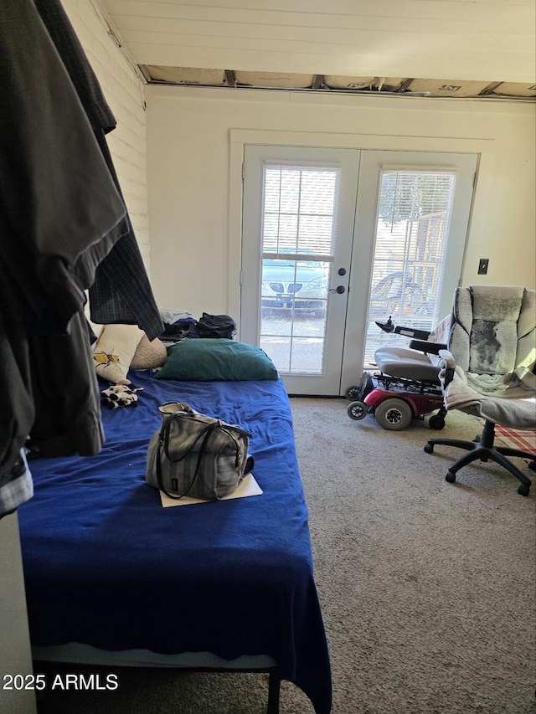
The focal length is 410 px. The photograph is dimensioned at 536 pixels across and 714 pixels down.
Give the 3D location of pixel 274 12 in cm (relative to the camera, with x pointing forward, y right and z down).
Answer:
(211, 3, -176)

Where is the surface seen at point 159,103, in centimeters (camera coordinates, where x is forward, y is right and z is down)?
(313, -82, -192)

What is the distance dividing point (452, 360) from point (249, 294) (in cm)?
168

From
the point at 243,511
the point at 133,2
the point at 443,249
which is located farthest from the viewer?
the point at 443,249

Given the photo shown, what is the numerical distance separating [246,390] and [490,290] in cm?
179

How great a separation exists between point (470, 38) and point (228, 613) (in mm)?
2989

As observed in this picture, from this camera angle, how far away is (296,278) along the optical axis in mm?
3416

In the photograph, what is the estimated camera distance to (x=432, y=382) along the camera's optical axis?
3.09 m

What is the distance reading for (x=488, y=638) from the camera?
146 cm

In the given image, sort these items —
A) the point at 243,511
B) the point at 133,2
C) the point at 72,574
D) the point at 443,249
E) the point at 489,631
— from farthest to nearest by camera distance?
the point at 443,249
the point at 133,2
the point at 489,631
the point at 243,511
the point at 72,574

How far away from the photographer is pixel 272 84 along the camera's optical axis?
10.1 ft

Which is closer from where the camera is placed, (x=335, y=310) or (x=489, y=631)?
(x=489, y=631)

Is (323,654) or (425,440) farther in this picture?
(425,440)

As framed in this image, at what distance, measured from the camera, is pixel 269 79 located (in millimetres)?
2971

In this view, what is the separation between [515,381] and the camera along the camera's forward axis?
270 centimetres

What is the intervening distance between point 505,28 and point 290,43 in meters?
1.16

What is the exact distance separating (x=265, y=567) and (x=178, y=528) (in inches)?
10.1

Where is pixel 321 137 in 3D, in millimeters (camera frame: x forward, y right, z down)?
(3203, 411, -1696)

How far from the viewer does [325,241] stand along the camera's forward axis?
336 centimetres

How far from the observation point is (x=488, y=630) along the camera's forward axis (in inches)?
58.5

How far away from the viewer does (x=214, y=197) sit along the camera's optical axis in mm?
3307

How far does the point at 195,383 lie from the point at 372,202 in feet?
6.93

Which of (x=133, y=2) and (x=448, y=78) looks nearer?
(x=133, y=2)
